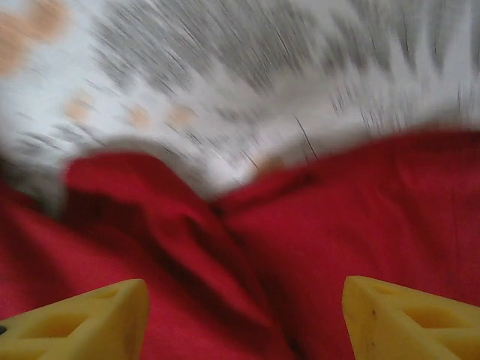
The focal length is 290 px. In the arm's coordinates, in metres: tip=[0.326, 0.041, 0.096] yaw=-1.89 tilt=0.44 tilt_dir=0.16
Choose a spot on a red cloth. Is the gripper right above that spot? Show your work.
Red cloth: pixel (245, 271)
Going straight down, the gripper lands at: (273, 232)
Error right in the picture ≈ -0.014 m
Error up in the picture ≈ -0.021 m
Picture right, in the arm's axes = (cos(yaw), sin(yaw)) = (cos(-1.89), sin(-1.89)) = (-0.314, -0.949)
Picture up, in the arm's axes = (-sin(yaw), cos(yaw)) = (0.949, -0.314)
Move = error right · picture right + error up · picture up = -0.014 · (-0.314, -0.949) + (-0.021) · (0.949, -0.314) = (-0.016, 0.020) m
New position = tip + move = (0.326, 0.041) + (-0.016, 0.020) = (0.310, 0.061) m
Distance to move = √((-0.016)² + 0.020²) = 0.026 m
Lined up (within 0.02 m)? 0.026 ≥ 0.02, so no
